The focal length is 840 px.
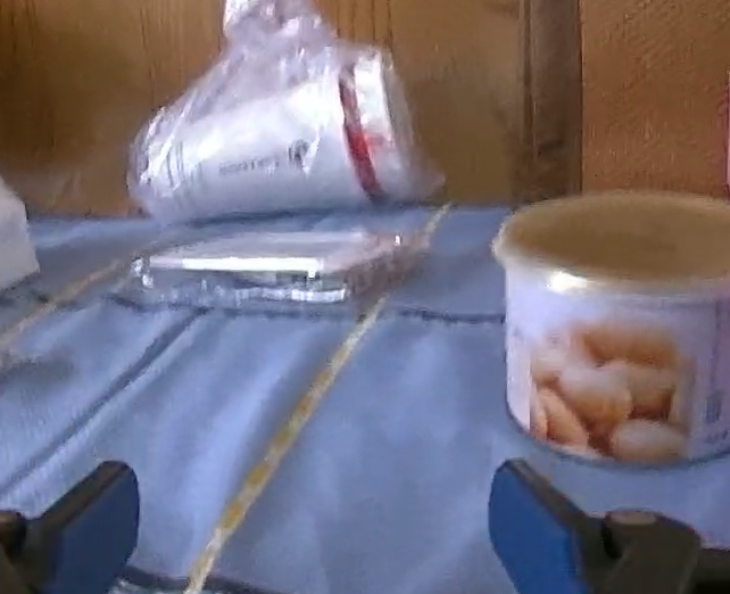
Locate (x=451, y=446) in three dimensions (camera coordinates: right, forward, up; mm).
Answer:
(25, 239, -43)

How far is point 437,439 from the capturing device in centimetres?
24.3

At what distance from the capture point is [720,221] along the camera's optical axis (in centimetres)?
23.6

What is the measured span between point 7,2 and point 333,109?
0.305 metres

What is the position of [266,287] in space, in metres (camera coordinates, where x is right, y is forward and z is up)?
(-0.040, 0.345, 0.004)

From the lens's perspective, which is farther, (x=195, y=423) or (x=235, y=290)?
(x=235, y=290)

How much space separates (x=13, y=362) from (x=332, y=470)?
15.7 cm

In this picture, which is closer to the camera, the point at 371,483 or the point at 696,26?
the point at 371,483

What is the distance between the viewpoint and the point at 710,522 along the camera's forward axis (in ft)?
0.627

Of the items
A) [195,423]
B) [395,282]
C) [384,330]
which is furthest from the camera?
[395,282]

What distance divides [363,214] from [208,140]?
0.099 meters

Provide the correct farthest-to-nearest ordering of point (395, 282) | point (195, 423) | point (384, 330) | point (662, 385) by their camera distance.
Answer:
point (395, 282), point (384, 330), point (195, 423), point (662, 385)

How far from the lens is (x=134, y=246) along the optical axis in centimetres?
46.0

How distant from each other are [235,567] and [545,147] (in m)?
0.353

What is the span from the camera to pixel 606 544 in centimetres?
9.4

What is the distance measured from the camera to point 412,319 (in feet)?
1.066

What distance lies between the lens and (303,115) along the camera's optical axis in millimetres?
458

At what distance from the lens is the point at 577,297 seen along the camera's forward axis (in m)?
0.212

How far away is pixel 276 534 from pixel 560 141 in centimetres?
33.9

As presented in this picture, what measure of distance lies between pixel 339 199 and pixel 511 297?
24.3cm

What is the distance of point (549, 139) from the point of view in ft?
1.581

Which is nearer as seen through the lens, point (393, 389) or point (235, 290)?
point (393, 389)

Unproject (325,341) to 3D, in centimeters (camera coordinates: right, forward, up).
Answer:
(-1.4, 31.3, -1.7)
